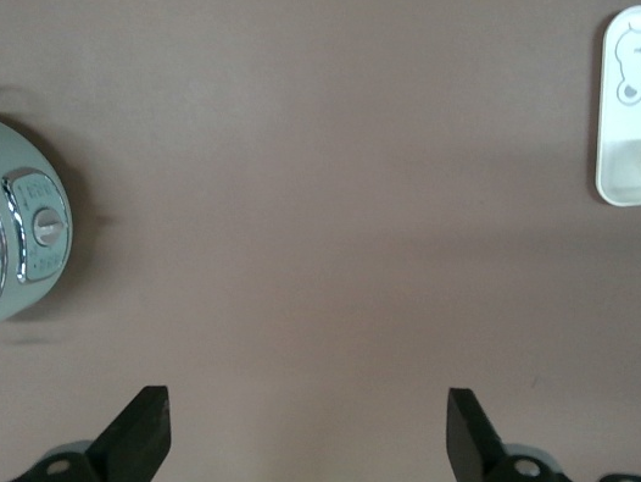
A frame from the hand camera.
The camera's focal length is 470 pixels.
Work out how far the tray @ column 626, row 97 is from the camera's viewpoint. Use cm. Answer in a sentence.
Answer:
Along the camera's viewing axis, the tray @ column 626, row 97 is 52.6 cm out.
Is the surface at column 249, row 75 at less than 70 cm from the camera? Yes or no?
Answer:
yes
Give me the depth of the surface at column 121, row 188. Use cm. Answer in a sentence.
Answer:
The camera sees the surface at column 121, row 188 at a depth of 58.1 cm.
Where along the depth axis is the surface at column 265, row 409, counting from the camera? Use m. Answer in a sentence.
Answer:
The surface at column 265, row 409 has a depth from the camera of 0.646 m.
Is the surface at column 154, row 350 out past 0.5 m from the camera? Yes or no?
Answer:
yes
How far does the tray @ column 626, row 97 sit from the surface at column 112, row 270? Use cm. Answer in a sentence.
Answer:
Measured point to point, the surface at column 112, row 270 and the tray @ column 626, row 97 are 65.4 cm apart.
